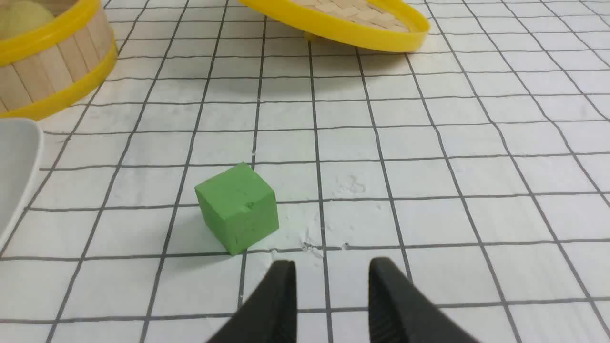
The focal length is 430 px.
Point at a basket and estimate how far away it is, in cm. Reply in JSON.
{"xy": [52, 62], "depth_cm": 34.8}
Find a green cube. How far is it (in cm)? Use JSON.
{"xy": [237, 207], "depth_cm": 23.9}
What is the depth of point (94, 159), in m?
0.323
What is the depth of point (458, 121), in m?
0.353
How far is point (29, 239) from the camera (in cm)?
26.9
